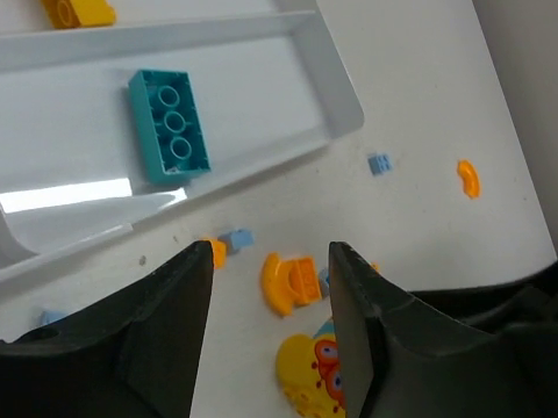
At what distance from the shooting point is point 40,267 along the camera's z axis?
0.757 feet

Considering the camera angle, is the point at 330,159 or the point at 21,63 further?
the point at 330,159

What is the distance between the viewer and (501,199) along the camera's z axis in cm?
55.3

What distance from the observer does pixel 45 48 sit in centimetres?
23.5

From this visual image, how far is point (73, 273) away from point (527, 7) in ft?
2.21

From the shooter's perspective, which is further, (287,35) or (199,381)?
(287,35)

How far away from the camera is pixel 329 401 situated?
276 millimetres

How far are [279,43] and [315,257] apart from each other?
0.17 metres

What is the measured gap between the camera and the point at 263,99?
34.4 cm

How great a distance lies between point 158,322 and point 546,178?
69.5 centimetres

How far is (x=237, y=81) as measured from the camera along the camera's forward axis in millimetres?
332

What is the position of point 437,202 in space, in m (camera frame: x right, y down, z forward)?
(0.164, -0.007, 0.463)

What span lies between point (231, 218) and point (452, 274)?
25.8cm

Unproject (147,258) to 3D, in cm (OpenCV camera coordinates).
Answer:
(-7.6, 2.8, 26.5)

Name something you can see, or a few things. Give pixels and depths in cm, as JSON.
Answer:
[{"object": "teal brick", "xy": [167, 123], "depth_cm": 27.4}]

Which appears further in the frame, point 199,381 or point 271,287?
point 271,287

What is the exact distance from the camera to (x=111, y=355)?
0.07 meters

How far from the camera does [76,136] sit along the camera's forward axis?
25.2cm
